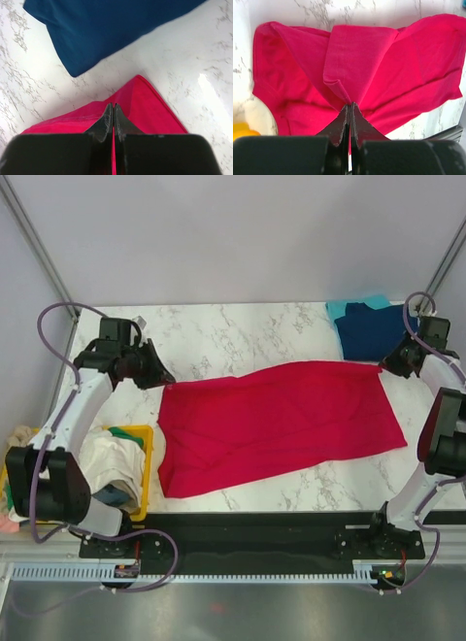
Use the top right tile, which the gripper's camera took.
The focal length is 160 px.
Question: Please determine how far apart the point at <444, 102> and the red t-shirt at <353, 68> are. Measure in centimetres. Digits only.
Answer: 54.0

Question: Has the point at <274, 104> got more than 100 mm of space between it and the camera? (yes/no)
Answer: Yes

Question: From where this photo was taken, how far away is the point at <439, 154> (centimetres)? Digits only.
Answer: 3.1

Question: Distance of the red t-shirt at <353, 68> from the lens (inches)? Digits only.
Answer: 8.2

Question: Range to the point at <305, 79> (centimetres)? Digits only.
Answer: 28.8

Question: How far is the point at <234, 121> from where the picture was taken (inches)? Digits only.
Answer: 10.0

